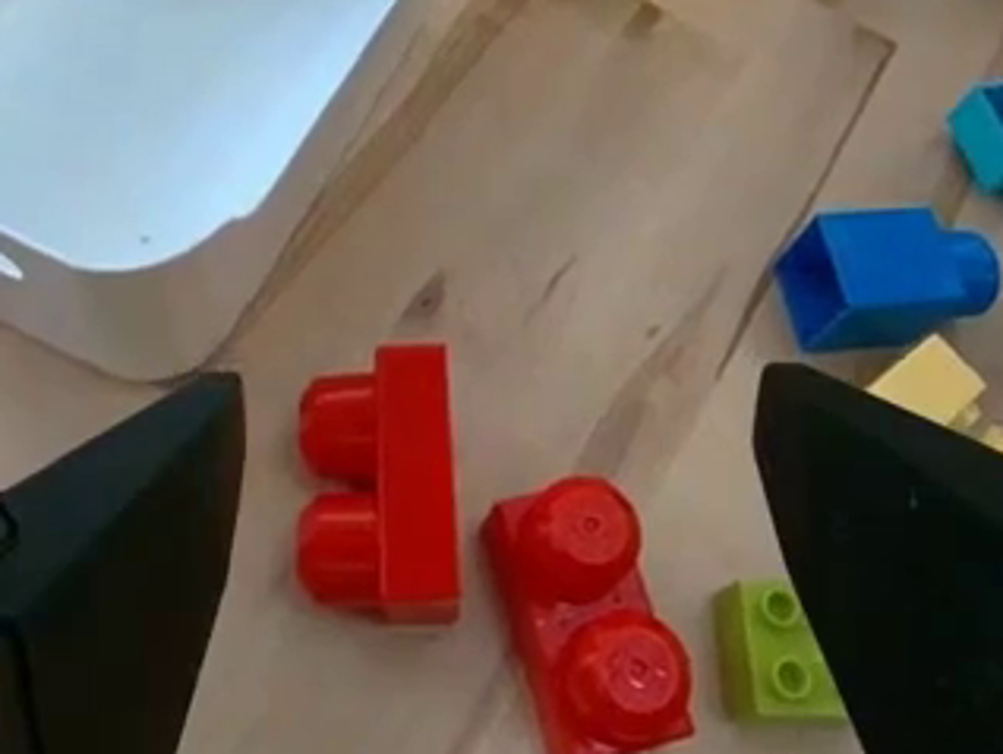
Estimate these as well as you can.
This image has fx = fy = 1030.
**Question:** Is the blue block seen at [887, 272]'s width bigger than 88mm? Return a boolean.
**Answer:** false

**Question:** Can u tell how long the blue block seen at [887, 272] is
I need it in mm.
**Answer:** 61mm

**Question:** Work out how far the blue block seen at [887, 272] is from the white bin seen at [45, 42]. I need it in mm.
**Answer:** 271mm

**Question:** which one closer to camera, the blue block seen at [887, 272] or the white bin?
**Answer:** the blue block

